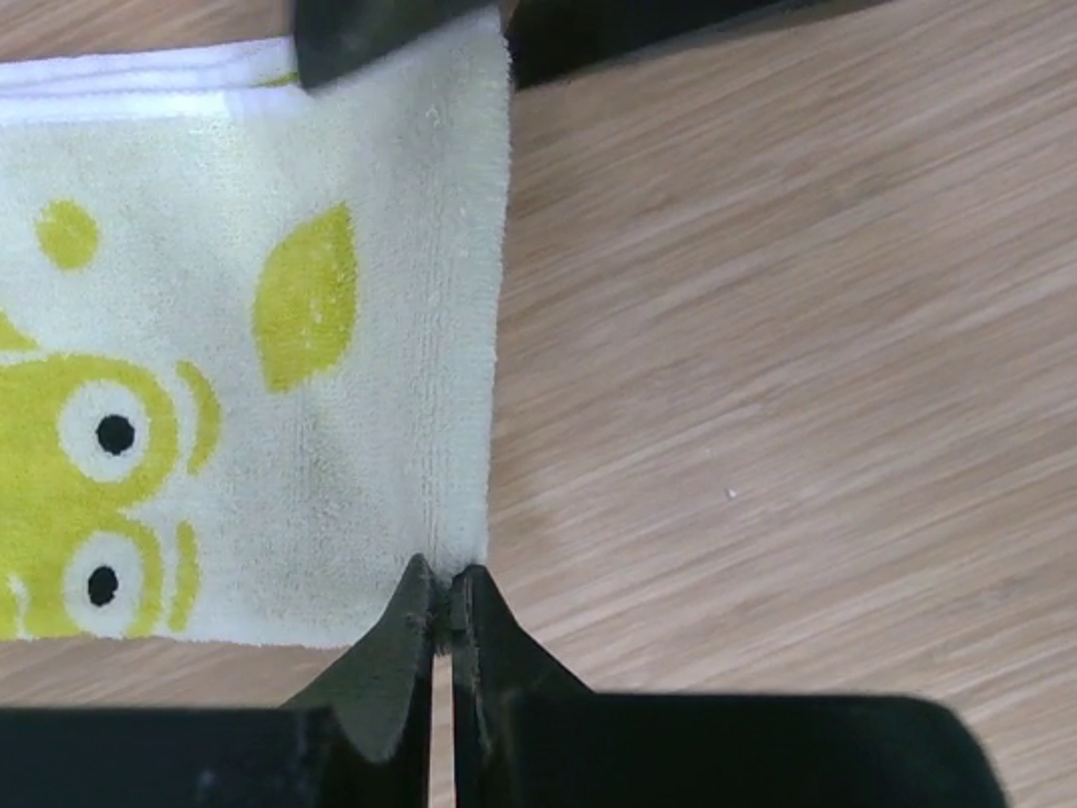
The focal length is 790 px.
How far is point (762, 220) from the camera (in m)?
0.19
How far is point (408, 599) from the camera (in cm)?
12.3
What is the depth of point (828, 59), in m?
0.18
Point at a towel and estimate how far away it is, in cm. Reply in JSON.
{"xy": [159, 306], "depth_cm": 17.4}
